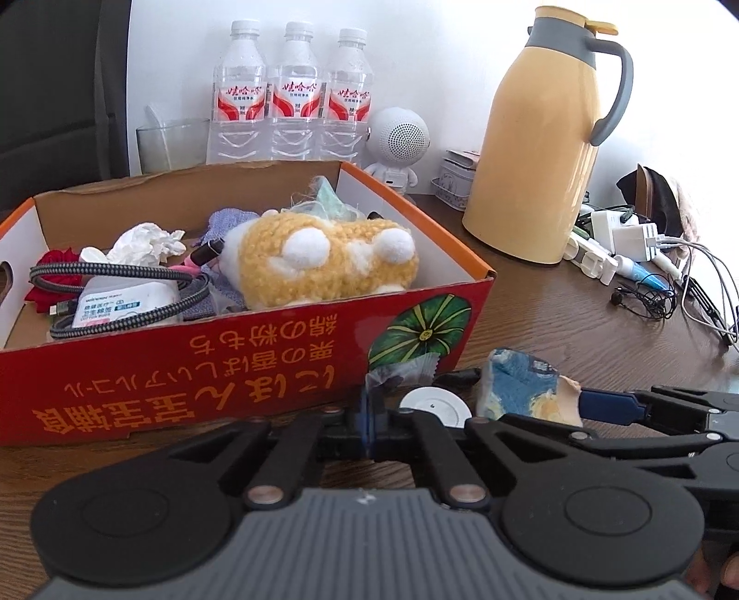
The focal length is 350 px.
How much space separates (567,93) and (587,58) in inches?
2.34

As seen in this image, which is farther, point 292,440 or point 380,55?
point 380,55

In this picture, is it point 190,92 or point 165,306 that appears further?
point 190,92

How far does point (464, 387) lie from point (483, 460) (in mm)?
122

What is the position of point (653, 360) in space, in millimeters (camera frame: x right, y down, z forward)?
(283, 51, 251)

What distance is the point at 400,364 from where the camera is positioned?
0.175 m

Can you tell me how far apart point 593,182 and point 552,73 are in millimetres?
526

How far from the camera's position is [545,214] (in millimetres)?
333

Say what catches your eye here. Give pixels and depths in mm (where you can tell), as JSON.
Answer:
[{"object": "small white robot speaker", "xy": [400, 138], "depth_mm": 377}, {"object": "braided cable", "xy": [115, 269]}, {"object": "white round disc", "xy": [434, 405]}, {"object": "clear plastic wrapper", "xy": [402, 372]}, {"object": "yellow thermos jug", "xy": [545, 138], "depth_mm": 292}, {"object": "red cardboard box", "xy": [184, 373], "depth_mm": 121}]

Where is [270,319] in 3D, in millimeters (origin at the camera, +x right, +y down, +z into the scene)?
(-35, 4, 122)

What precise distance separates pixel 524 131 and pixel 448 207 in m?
0.187

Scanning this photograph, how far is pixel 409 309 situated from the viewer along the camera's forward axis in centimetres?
15.0

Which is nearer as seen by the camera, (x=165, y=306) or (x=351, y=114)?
(x=165, y=306)

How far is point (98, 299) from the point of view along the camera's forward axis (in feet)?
0.472

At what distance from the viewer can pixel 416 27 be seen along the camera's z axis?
13.76 inches

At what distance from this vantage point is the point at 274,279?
153mm

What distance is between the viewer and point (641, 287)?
1.252ft

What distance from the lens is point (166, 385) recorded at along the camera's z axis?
120mm
